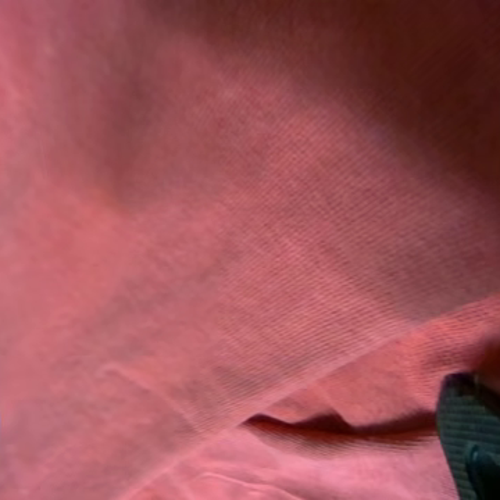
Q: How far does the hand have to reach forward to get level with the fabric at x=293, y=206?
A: approximately 2 centimeters
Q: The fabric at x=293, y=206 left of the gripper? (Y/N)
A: N
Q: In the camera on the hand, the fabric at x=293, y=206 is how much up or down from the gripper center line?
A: 4 centimeters up
